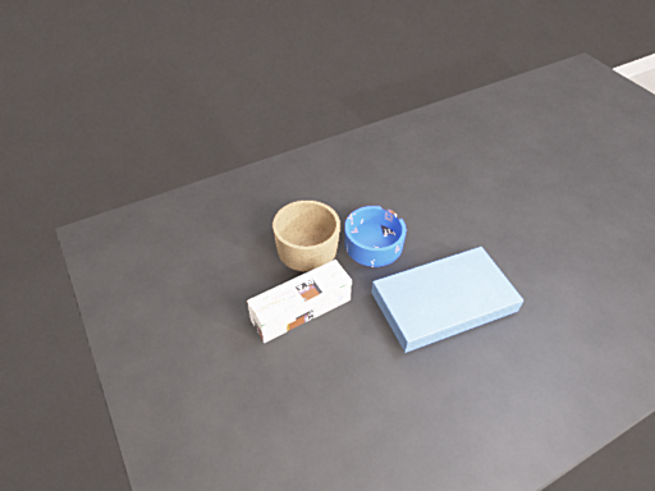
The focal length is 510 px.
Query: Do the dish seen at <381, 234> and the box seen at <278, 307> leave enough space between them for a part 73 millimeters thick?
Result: no
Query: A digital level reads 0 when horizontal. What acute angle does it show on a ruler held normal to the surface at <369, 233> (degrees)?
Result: 90
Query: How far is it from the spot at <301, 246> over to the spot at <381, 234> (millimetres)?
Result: 103
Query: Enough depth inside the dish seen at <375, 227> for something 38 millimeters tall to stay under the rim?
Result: no
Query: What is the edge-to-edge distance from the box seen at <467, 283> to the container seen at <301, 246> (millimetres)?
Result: 63
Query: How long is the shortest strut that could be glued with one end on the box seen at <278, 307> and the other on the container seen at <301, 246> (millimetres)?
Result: 20
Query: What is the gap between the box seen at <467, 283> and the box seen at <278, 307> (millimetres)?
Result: 28
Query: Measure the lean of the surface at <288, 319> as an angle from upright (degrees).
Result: 1
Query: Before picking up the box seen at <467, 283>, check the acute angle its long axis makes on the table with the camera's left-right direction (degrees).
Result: 22
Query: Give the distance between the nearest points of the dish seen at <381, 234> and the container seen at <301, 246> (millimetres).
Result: 8
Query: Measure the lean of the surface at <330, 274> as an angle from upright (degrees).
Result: 90
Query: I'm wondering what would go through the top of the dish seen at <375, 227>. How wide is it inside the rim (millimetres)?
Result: 65
